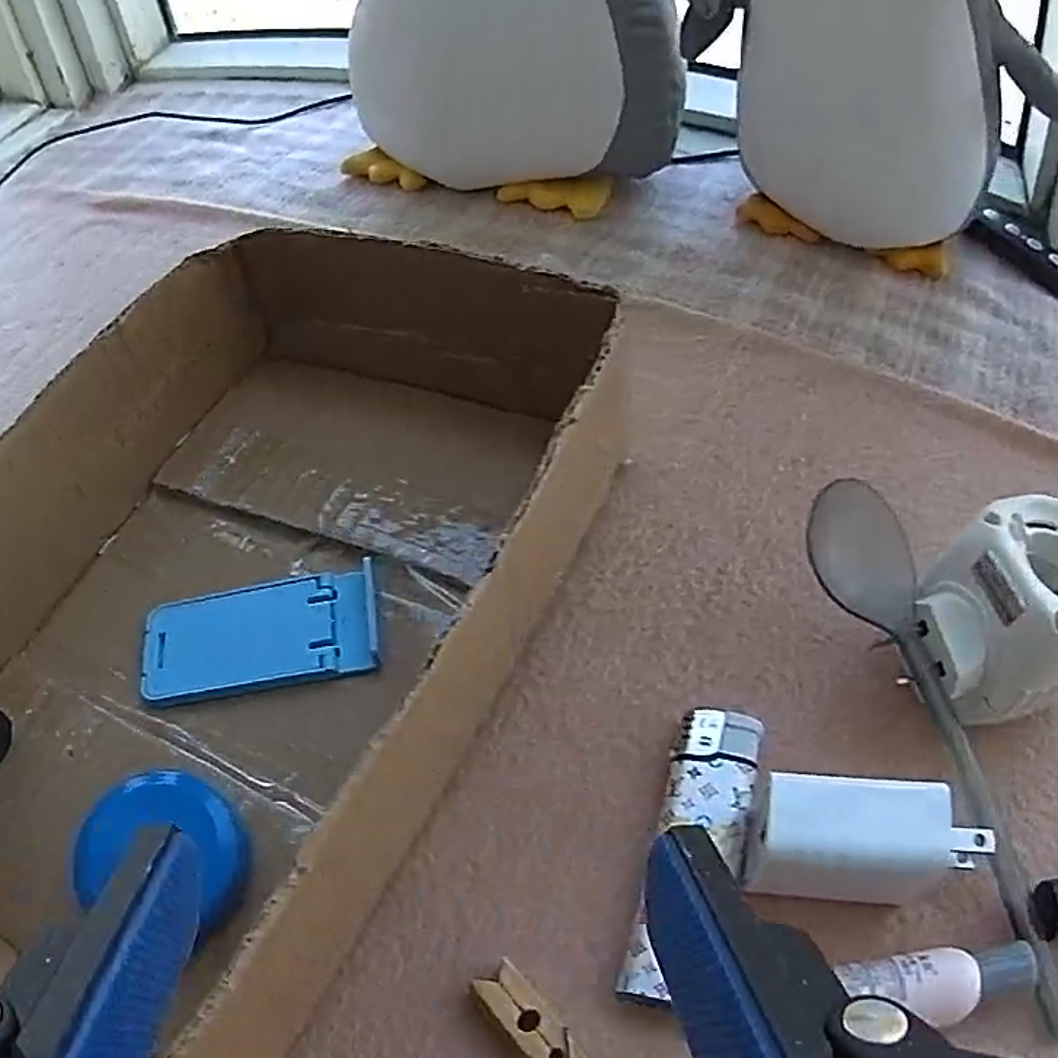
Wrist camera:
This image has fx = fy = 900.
If you stood in front of the camera facing into its lens, which hand would be on the side of the patterned lighter: right or left? -> Left
If the patterned lighter were dragged vertically to the bottom of the photo, would the bottom-left quarter contain it? -> No
